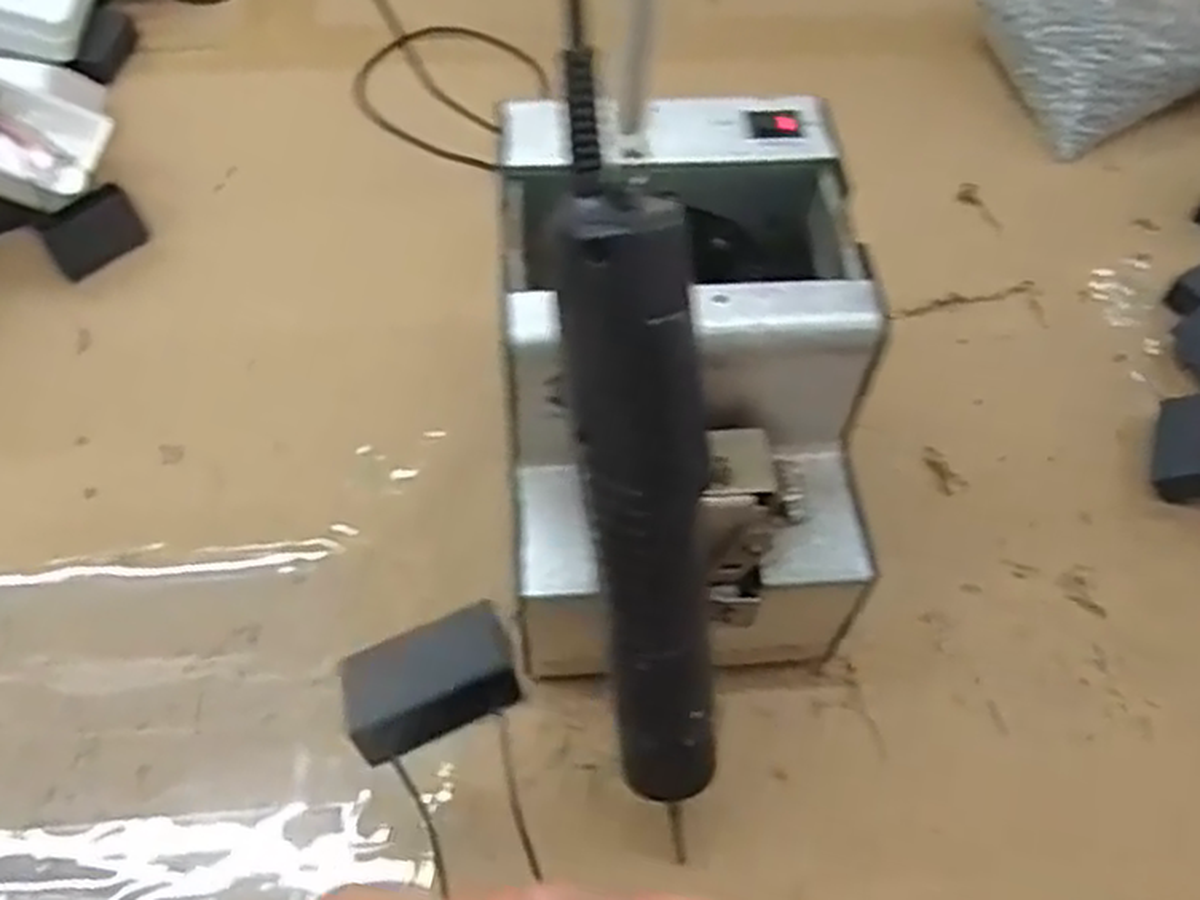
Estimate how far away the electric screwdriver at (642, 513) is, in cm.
30.3
